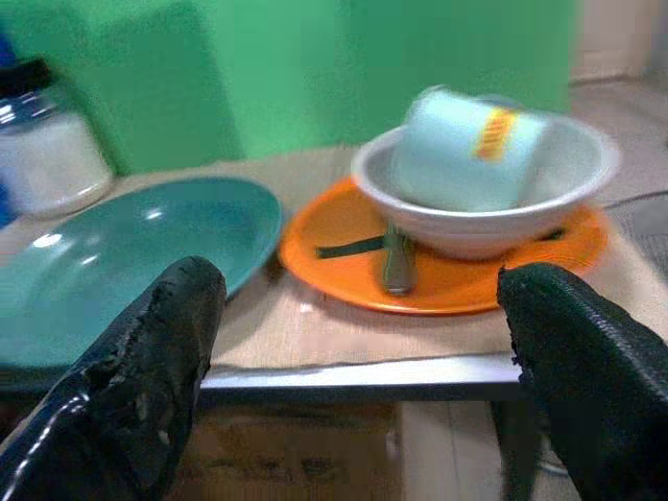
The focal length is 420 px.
the surface at column 162, row 308 / the orange plate at column 438, row 283 distance: 23cm.
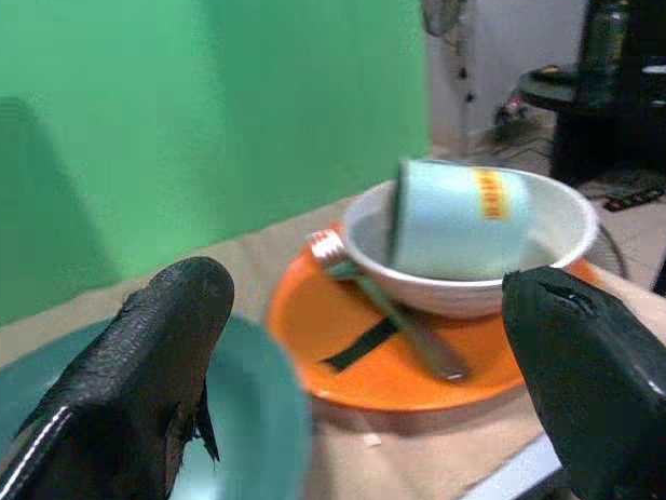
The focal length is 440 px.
the surface at column 336, row 210 / the surface at column 189, row 433 distance: 42cm.
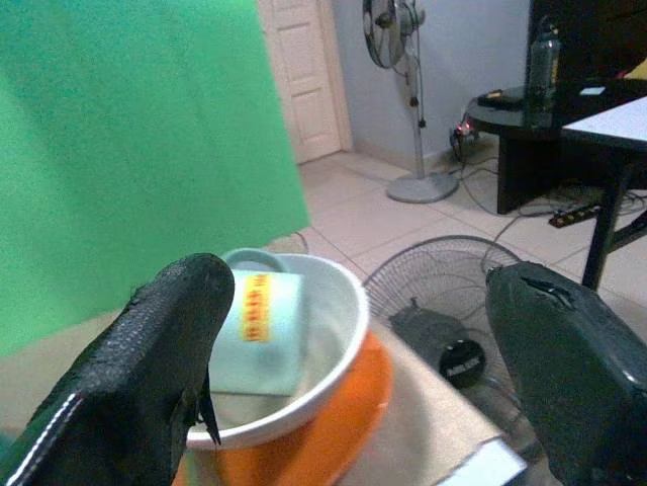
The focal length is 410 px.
the light-blue mug at column 258, row 329 / the surface at column 290, row 395 distance: 4cm.
